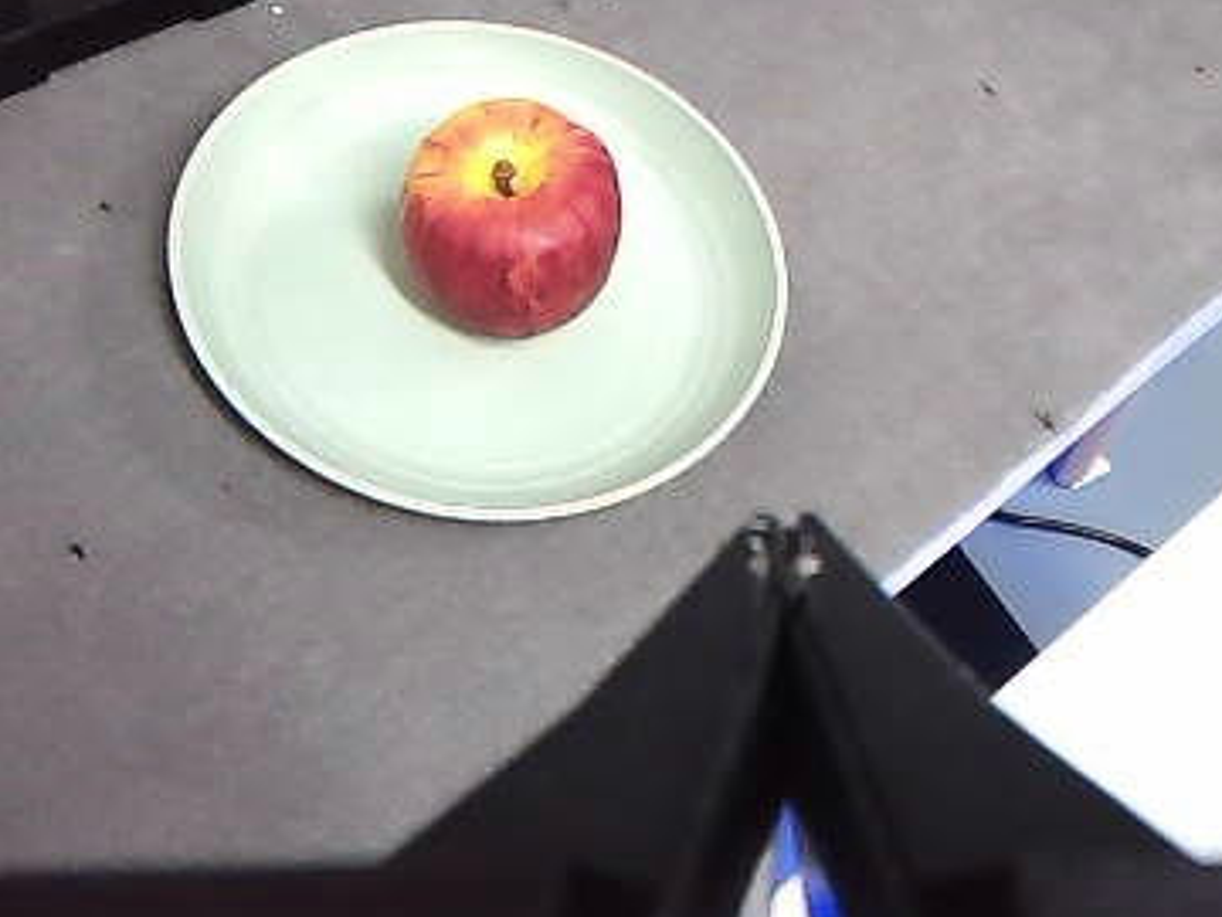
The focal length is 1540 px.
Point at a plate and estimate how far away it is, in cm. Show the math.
Position in the image: (429, 416)
Edge pixels: (171, 271), (782, 271)
Span in pixels = 782 - 171 = 611 px
Physical span ~ 19.9 cm
Depth = focal length * physical span / span in pixels = 1540 * 19.9 / 611 = 50.2 cm
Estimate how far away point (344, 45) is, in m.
0.542
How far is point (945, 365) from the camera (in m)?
0.562
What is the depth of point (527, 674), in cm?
45.6
